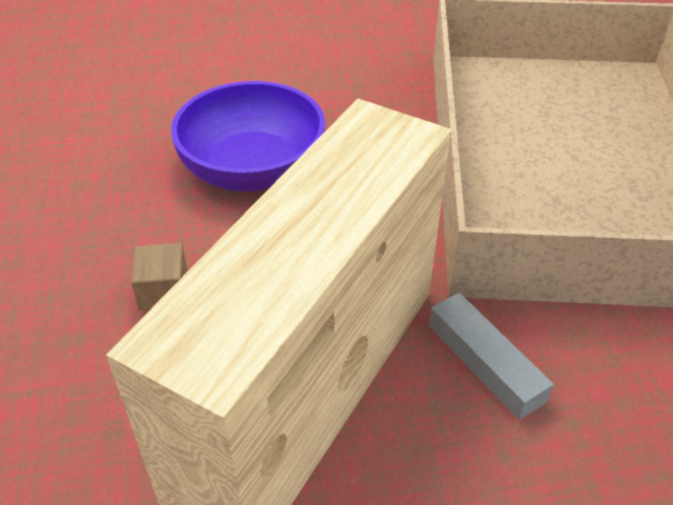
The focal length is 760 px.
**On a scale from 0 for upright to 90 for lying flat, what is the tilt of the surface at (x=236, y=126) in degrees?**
53

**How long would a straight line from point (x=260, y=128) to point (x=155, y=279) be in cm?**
20

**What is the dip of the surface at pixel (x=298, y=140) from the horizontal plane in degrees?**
38

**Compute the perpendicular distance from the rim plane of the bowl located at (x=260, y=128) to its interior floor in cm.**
3

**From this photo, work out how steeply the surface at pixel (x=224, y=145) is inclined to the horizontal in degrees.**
1

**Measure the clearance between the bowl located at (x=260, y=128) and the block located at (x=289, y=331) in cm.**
8

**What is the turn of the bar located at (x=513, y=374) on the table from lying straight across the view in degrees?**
57

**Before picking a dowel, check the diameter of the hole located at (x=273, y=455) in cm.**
2

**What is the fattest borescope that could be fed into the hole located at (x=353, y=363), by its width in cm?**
3

